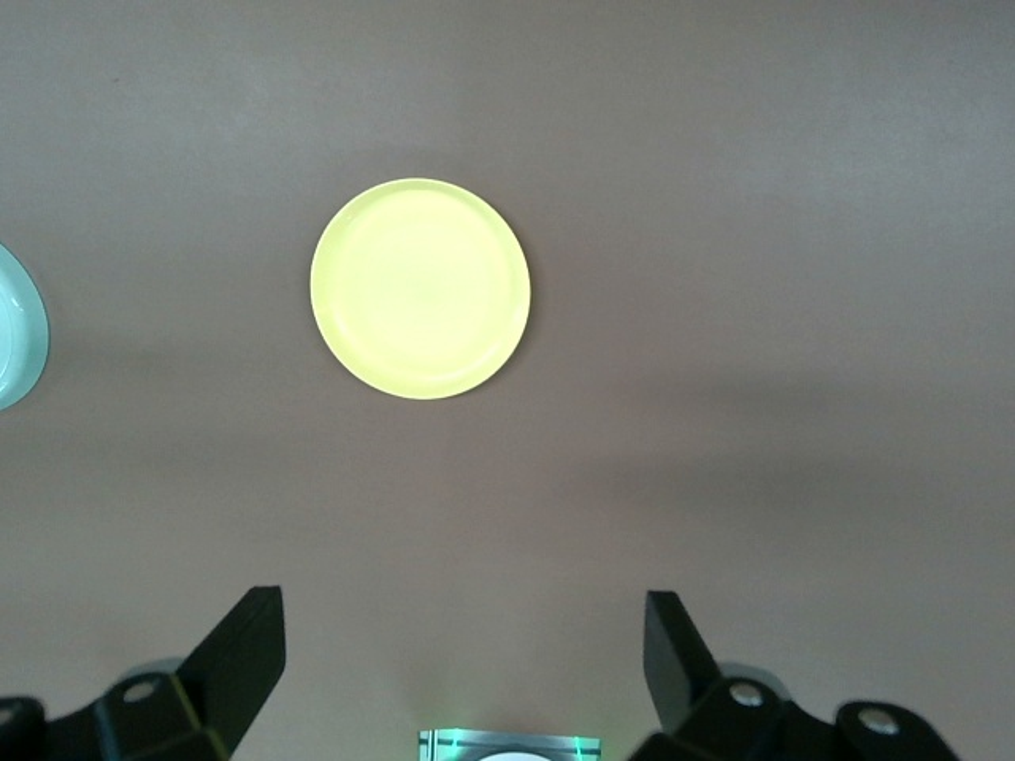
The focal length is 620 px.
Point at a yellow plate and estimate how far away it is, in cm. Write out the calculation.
Position in the image: (421, 292)
Edges: (421, 179), (421, 398)
Size in the image = 398 - 179 = 219 px
Actual size ≈ 18.5 cm
Depth = focal length * actual size / size in the image = 620 * 18.5 / 219 = 52.4 cm
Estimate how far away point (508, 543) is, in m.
0.588
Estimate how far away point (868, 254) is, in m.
0.521
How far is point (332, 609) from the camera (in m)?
0.609
